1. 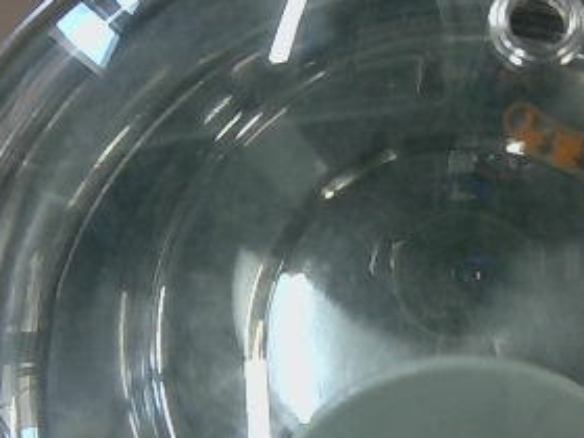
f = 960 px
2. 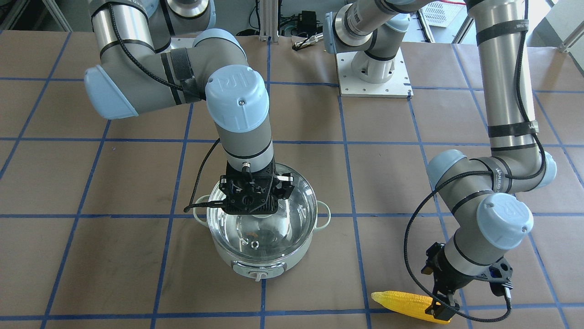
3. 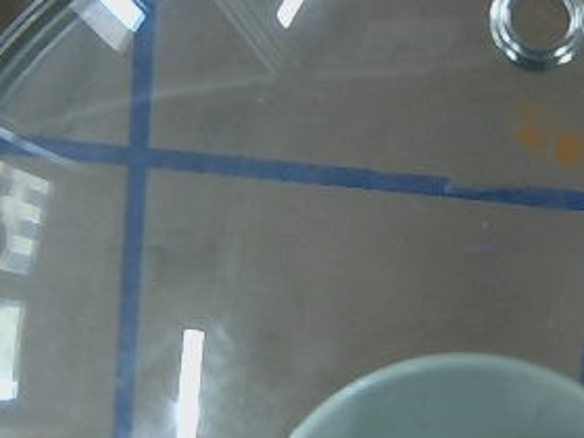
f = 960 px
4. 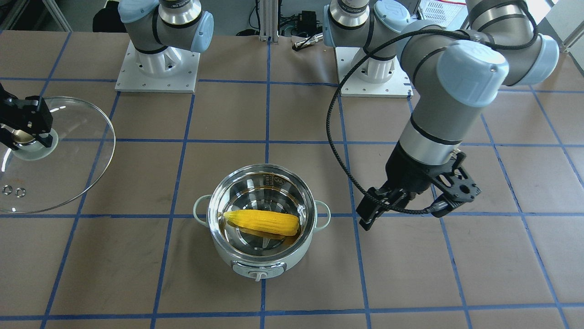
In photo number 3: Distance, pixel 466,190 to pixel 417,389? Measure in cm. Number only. 29
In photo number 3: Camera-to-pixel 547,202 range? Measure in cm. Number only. 45
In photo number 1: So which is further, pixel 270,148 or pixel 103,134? pixel 270,148
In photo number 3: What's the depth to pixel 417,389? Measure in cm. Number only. 15
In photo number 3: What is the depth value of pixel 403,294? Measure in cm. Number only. 43
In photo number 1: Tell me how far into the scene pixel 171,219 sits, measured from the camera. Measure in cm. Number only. 26
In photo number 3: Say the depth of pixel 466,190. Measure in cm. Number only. 44
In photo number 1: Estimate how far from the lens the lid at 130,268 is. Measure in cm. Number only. 25
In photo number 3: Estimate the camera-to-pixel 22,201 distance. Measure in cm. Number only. 21
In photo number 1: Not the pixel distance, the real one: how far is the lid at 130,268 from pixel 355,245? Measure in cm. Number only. 7
